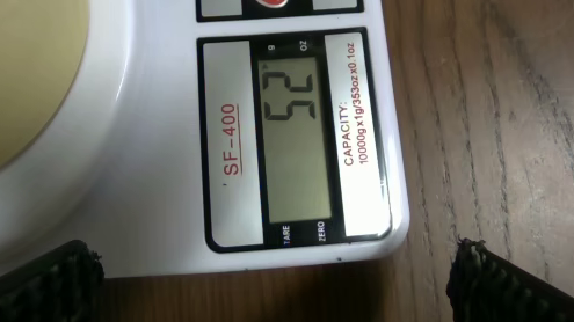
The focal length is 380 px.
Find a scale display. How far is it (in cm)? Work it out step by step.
Pixel: (292, 116)
Edge pixels: (288, 60), (300, 220)
Span in the image = √((300 - 288)² + (220 - 60)²) = 160 px
True span ≈ 5.1 cm
Distance = focal length × true span / span in the image = 380 × 5.1 / 160 = 12.1 cm
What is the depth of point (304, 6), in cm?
12.6
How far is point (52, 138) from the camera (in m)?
0.11
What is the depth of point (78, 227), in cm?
11.4
